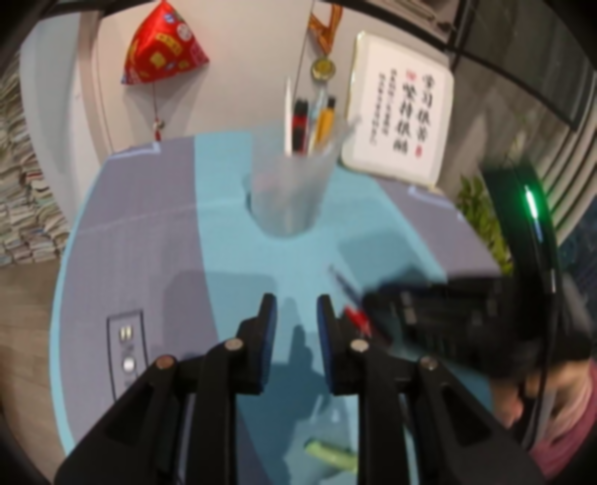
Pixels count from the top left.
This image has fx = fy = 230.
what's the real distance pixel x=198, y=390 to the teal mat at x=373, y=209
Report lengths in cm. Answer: My estimate is 27.8 cm.
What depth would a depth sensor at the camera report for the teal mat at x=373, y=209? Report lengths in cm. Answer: The teal mat at x=373, y=209 sits about 28.5 cm away.
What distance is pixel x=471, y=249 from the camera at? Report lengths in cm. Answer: It's 27.7 cm away.
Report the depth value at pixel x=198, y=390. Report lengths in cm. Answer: Around 5.3 cm.
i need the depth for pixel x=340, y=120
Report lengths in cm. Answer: Looks like 16.7 cm.
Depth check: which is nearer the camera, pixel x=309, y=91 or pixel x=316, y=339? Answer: Pixel x=316, y=339 is the nearer one.
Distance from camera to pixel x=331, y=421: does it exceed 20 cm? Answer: No
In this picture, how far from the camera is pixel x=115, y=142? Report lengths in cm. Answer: Estimated at 42.4 cm.
